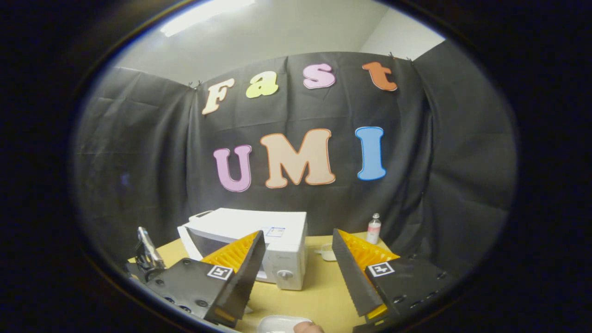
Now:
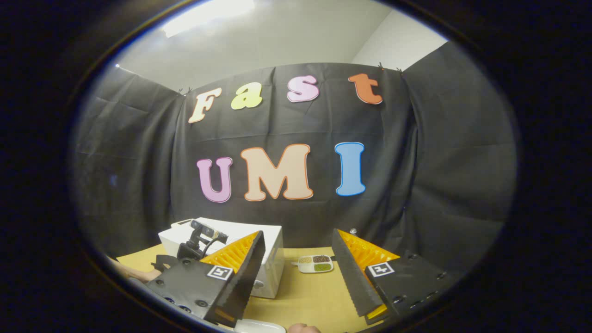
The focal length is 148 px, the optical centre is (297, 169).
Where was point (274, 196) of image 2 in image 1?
[296, 182]
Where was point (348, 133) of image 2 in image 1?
[367, 118]
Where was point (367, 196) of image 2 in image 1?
[388, 180]
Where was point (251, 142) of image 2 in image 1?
[271, 129]
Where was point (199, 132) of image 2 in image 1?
[214, 122]
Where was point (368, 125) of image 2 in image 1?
[386, 111]
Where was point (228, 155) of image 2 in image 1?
[246, 142]
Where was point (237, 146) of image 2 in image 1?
[256, 134]
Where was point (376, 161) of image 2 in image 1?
[395, 146]
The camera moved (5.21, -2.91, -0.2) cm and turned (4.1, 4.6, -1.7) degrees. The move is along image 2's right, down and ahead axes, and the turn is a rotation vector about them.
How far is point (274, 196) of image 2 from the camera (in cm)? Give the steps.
Same point in image 1: (296, 182)
Lens distortion: small
Corrected for the turn = (296, 182) rotated by (-4.1, -4.6, 1.7) degrees = (283, 193)
Parallax in x = 283 - 274 = 9 px, too small to triangulate
Depth ~ 76.7 cm
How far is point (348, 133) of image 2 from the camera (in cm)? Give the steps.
Same point in image 1: (367, 118)
Lens distortion: too large to triangulate
Depth ~ 74.2 cm
